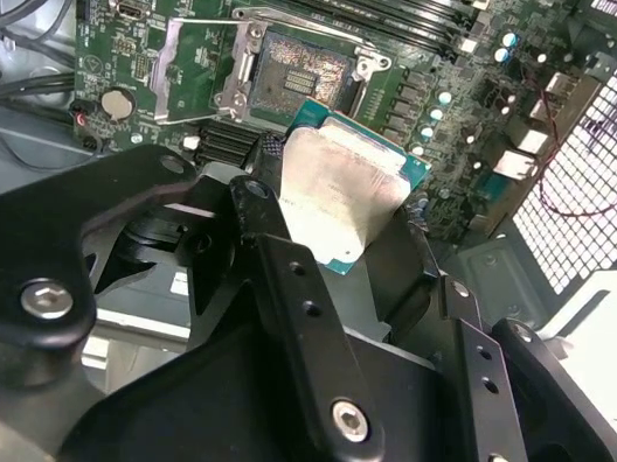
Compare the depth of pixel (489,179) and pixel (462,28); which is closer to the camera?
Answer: pixel (462,28)
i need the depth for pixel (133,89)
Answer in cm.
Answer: 30.4
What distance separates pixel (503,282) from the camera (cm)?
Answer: 28.8
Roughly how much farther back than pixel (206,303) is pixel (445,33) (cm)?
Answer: 17.5
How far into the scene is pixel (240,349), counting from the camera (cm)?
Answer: 7.5
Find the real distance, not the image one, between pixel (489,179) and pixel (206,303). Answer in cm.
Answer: 28.6
